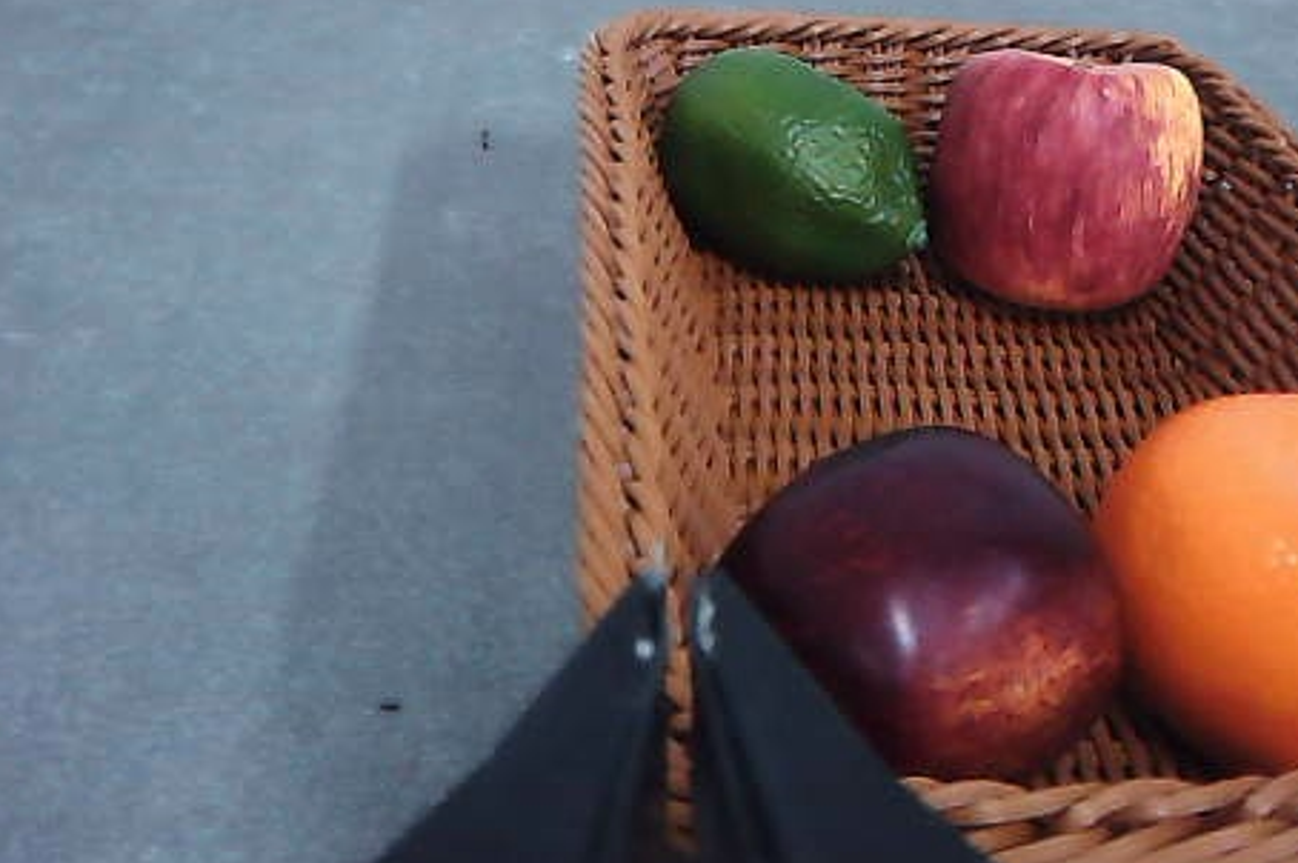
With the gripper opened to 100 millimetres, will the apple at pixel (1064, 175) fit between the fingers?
Yes.
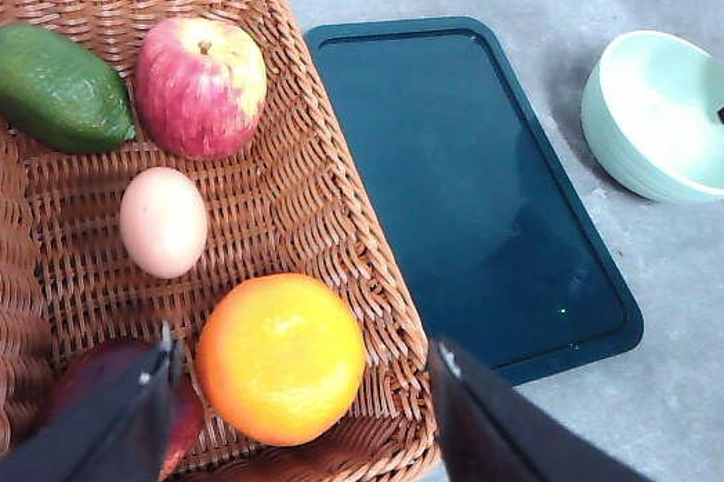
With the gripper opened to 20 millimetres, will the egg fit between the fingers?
No.
